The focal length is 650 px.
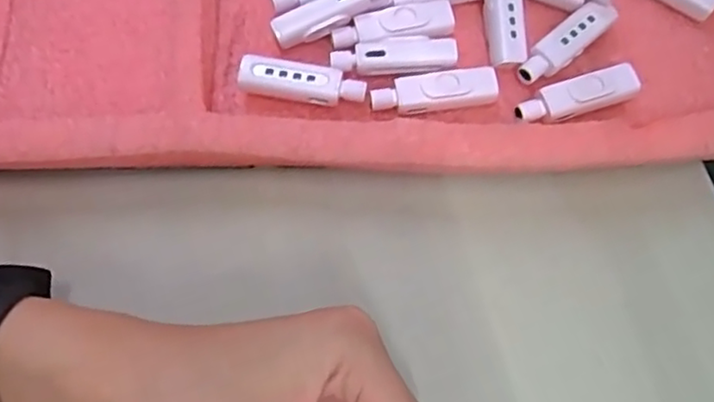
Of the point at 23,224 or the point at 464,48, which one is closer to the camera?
the point at 23,224

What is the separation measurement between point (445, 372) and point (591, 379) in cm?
6.3

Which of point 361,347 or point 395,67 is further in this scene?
point 395,67

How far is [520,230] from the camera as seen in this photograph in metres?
0.299

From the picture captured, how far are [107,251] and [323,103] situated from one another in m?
0.115

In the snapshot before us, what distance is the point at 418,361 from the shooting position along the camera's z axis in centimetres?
28.3

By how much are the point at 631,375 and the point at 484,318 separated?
0.067 m

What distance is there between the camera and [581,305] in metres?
0.290

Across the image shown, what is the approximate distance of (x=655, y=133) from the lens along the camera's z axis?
0.281 meters

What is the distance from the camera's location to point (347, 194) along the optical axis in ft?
0.992

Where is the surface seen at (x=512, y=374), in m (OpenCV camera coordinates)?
(0.067, 0.075, 0.283)

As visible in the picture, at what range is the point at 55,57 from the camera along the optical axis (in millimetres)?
301

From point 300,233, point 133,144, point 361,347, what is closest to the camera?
point 361,347

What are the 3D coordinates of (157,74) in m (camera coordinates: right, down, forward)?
(-0.089, -0.056, 0.293)

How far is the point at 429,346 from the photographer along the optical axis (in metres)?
0.285

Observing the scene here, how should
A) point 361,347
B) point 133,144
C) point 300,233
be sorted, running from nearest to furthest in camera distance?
1. point 361,347
2. point 133,144
3. point 300,233

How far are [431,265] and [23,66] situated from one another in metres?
0.207

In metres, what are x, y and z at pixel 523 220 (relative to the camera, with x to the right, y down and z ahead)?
(0.076, 0.009, 0.300)

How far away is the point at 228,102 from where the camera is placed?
0.984ft

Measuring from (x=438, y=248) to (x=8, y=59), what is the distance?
214 millimetres

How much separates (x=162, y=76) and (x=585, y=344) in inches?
8.69

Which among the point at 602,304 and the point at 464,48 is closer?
the point at 602,304

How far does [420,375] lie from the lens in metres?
0.281
